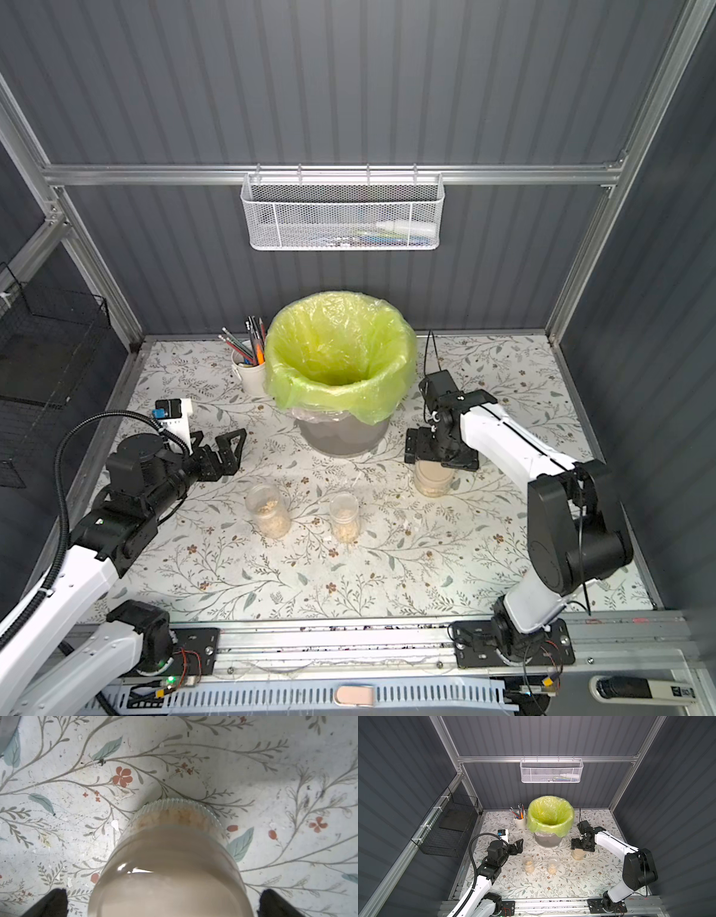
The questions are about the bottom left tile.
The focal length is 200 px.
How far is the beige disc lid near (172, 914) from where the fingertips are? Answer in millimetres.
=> About 7mm
